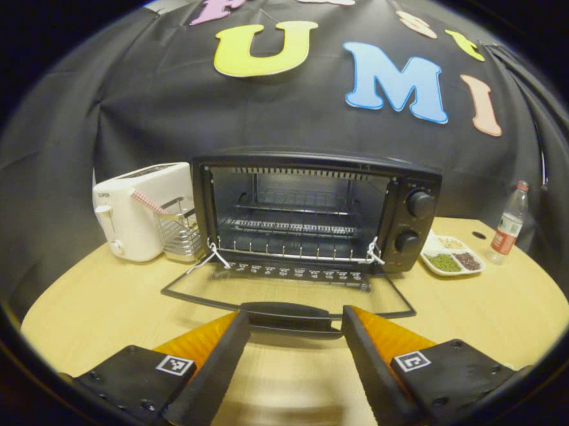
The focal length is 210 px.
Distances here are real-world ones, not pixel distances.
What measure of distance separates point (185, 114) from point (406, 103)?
674 millimetres

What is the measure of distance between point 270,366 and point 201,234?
243mm

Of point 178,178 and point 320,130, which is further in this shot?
point 320,130

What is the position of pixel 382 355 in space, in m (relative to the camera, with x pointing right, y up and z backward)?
(0.046, -0.077, -0.068)

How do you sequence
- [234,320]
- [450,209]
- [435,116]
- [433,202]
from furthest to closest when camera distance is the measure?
[450,209], [435,116], [433,202], [234,320]

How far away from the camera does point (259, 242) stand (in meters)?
0.35

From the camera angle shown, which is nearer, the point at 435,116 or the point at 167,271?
the point at 167,271

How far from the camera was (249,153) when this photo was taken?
0.25m

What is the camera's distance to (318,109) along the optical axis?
19.73 inches

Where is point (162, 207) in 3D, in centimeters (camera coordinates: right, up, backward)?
(-23.3, 1.5, -34.6)

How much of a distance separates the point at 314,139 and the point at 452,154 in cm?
45.7

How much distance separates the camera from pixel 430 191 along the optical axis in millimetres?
232

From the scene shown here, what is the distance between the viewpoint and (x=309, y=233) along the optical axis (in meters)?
0.38

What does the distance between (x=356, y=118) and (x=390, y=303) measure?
1.694 feet

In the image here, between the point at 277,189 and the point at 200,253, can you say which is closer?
the point at 200,253

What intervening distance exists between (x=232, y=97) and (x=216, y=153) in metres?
0.37

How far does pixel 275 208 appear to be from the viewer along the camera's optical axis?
0.47 m

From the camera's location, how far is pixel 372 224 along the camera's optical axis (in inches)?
11.97

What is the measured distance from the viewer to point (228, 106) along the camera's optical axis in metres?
0.51

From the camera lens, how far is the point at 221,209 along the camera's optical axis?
0.34 m

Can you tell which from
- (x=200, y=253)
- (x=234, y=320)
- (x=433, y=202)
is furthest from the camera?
(x=200, y=253)

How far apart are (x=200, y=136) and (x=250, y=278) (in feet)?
1.63

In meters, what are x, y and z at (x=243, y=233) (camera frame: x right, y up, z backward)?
(-0.076, -0.042, -0.379)
